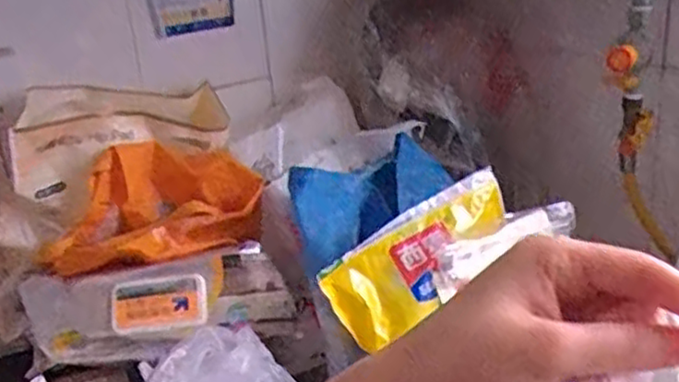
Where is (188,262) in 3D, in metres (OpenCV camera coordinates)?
(-0.162, 0.077, 0.771)

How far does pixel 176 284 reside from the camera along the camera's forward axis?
75.0 centimetres

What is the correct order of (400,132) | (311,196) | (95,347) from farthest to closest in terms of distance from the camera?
(400,132)
(311,196)
(95,347)

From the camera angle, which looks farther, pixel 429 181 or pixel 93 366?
pixel 429 181

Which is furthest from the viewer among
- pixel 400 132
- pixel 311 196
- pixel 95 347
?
pixel 400 132

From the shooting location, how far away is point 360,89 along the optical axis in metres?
1.072

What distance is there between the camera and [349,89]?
1072 millimetres

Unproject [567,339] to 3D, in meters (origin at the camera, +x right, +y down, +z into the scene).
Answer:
(0.086, 0.055, 0.268)

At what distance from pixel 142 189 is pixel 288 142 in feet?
0.611

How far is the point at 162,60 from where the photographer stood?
3.523 ft

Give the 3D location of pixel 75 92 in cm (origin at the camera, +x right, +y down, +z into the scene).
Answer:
(-28.8, -10.7, 78.1)

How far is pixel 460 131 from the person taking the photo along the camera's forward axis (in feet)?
3.260

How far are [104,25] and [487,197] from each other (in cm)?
54.7

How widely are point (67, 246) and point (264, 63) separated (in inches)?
15.28

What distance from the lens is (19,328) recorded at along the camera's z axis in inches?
29.63

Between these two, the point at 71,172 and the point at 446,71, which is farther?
the point at 446,71

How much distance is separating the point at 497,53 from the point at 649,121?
0.214 m

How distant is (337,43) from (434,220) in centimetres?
39.5

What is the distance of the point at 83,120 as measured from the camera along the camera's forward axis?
721mm

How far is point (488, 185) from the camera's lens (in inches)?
31.32

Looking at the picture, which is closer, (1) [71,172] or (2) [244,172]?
(1) [71,172]

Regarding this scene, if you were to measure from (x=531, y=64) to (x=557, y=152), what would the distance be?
0.135 metres

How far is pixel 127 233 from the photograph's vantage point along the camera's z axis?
0.763 m
